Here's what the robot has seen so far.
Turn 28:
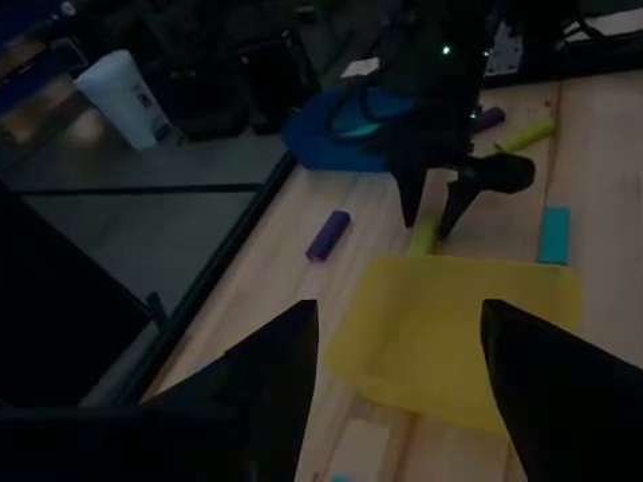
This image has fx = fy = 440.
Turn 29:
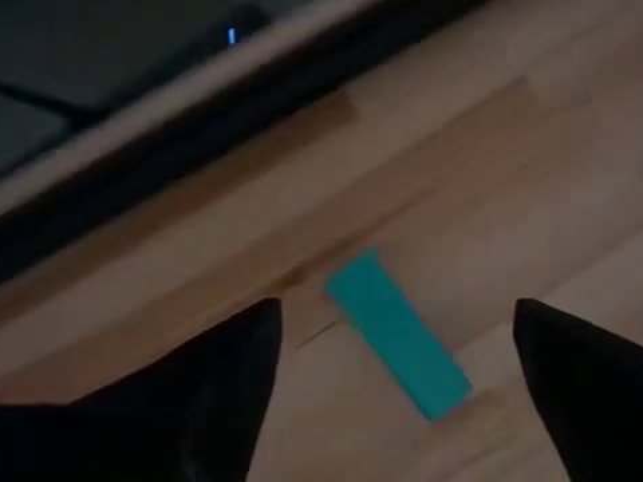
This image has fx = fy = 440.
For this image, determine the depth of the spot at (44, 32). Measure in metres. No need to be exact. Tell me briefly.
Estimated at 0.22 m.
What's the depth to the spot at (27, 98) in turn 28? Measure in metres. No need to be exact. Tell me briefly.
About 3.77 m.
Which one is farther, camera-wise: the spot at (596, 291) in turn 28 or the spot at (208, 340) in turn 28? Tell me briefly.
Looks like the spot at (208, 340) in turn 28.
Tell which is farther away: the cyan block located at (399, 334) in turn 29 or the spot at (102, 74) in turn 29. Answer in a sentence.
It would be the spot at (102, 74) in turn 29.
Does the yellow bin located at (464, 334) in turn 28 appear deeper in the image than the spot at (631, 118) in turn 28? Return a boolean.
false
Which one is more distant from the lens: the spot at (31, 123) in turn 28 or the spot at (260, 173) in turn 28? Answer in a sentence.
That would be the spot at (31, 123) in turn 28.
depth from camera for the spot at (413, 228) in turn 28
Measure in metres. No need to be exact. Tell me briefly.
Approximately 0.51 m.
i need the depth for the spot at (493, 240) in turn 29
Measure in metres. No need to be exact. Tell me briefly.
Estimated at 0.19 m.
